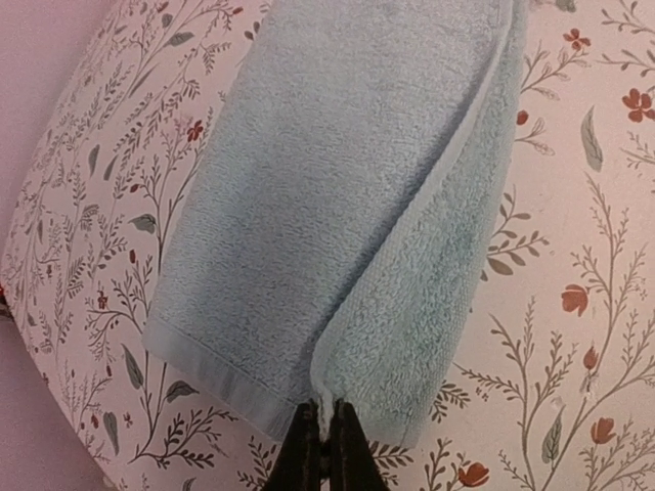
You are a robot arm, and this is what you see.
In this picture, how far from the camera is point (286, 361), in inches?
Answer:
5.9 in
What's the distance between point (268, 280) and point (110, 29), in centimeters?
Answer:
41.6 cm
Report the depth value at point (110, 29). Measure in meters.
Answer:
0.330 m
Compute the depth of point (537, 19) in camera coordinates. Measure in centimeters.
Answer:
13.3 cm
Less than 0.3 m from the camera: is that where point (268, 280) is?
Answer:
yes
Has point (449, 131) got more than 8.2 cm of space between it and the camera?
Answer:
yes
